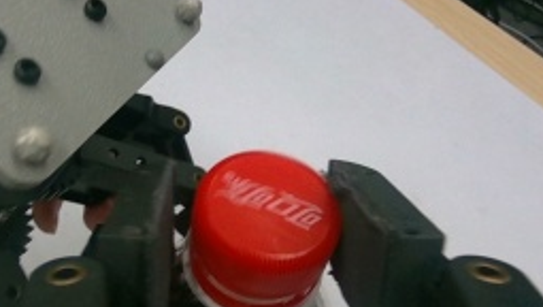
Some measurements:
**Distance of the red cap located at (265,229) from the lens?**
10.4 cm

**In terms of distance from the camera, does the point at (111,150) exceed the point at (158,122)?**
no

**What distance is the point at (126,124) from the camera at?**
15.8 cm

